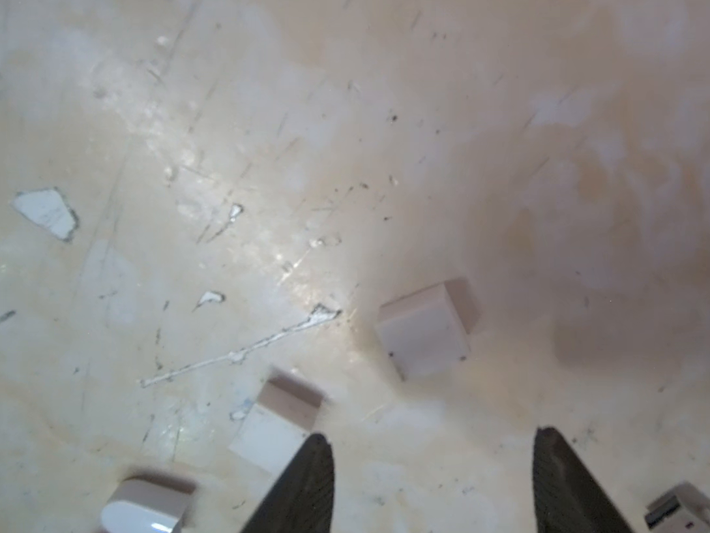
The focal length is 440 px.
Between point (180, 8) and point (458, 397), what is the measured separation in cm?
10.4

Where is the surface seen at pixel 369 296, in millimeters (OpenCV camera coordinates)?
(4, 6, 108)

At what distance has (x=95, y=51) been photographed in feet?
0.307

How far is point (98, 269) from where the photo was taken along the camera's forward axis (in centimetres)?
11.8

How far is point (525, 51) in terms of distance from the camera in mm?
77

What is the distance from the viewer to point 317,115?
9.0cm

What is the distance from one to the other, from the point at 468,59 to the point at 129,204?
8.1 cm

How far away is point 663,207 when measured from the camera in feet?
0.277

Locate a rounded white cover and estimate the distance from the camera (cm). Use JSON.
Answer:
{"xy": [144, 513], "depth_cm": 14.5}

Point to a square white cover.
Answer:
(426, 330)

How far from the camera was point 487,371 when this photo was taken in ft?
0.366

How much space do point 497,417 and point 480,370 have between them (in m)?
0.016

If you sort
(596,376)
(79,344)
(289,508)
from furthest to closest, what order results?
(79,344) → (596,376) → (289,508)

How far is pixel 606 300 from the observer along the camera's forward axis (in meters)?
0.097

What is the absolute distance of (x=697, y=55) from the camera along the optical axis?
7.0 cm

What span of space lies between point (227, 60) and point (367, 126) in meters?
0.030

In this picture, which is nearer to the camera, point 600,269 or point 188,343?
point 600,269

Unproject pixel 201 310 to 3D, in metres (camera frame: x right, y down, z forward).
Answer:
(-0.036, 0.009, 0.118)

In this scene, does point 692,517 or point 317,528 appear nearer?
point 317,528
